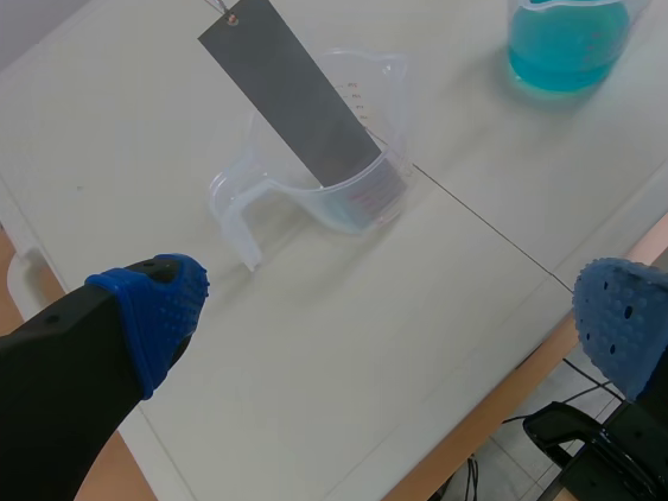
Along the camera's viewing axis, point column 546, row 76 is 310 mm out.
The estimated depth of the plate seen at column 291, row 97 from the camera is 278 mm.
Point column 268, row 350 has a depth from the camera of 307 mm.
